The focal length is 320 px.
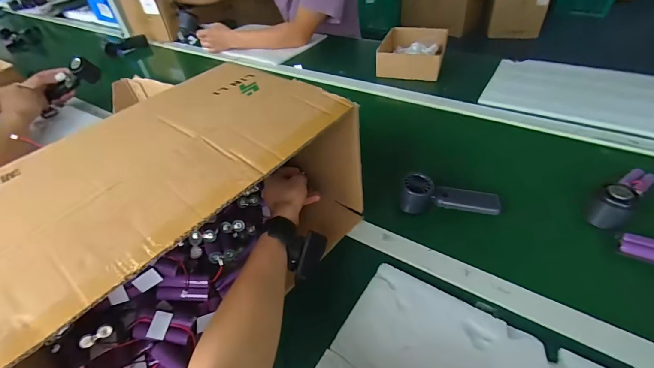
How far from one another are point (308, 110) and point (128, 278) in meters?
0.26

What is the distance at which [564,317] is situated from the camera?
408 mm

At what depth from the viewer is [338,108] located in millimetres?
398

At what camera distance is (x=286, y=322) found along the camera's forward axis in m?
0.43

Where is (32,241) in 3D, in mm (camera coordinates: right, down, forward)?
(-256, 50, 282)

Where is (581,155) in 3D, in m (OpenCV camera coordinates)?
(0.545, -0.061, 0.694)

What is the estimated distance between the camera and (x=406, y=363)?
1.227 ft

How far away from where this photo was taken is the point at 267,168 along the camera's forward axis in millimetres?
333

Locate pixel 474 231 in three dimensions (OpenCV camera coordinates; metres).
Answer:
(0.517, 0.168, 1.136)

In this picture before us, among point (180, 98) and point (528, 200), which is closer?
point (180, 98)

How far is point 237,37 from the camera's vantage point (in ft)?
3.73

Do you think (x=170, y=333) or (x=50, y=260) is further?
(x=170, y=333)

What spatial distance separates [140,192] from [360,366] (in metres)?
0.30

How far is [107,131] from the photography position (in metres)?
0.39

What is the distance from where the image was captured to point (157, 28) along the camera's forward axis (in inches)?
50.42

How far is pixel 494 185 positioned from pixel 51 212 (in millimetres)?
1048

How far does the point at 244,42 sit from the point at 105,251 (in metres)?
1.06

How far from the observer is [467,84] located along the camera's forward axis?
2.708 ft

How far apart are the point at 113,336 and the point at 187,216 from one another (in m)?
0.23

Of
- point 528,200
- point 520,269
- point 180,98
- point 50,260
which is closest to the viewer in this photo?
point 50,260

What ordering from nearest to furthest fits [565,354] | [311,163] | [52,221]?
[52,221] < [565,354] < [311,163]

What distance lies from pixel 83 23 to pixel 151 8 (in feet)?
2.87

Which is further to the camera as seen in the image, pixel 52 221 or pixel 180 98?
pixel 180 98
